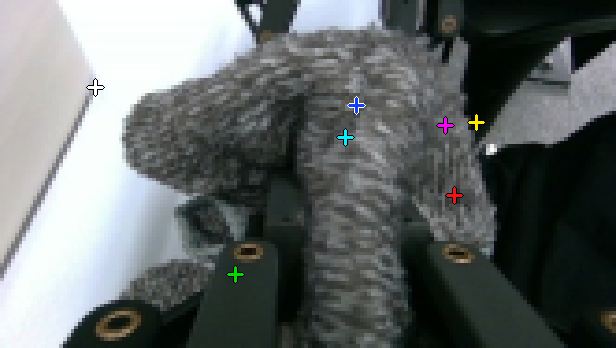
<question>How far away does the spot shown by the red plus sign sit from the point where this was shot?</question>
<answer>9.7 cm.</answer>
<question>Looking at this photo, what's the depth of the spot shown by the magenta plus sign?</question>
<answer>9.2 cm.</answer>
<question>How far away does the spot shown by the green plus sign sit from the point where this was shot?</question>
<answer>6.5 cm.</answer>
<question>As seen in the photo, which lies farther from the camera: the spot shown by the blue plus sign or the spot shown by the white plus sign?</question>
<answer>The spot shown by the white plus sign.</answer>
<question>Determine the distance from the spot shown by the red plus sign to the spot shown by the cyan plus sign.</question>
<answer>3.7 cm.</answer>
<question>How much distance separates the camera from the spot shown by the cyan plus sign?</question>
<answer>7.9 cm.</answer>
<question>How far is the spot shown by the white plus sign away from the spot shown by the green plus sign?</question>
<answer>28.1 cm.</answer>
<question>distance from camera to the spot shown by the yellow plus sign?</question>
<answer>50.4 cm.</answer>
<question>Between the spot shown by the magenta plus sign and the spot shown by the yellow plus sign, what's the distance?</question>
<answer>46.0 cm.</answer>
